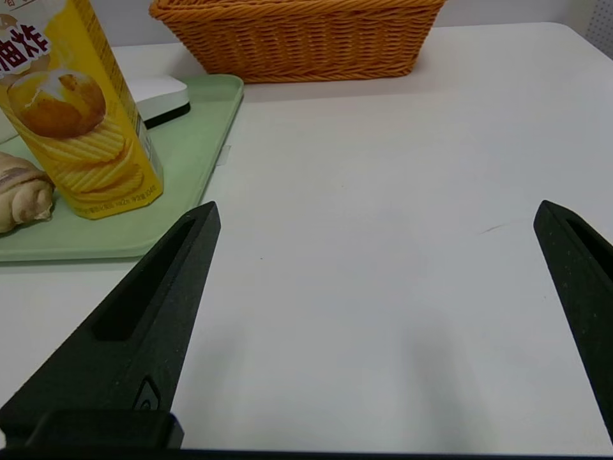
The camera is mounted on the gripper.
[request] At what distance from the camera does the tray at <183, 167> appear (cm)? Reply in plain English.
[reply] The range from the camera to the tray at <183, 167> is 34.9 cm.
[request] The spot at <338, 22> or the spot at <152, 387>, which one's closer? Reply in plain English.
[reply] For the spot at <152, 387> versus the spot at <338, 22>, closer to the camera is the spot at <152, 387>.
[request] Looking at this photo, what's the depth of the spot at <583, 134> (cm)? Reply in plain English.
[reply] From where the picture was taken, the spot at <583, 134> is about 33.1 cm away.
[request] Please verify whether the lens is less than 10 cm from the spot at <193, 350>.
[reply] nope
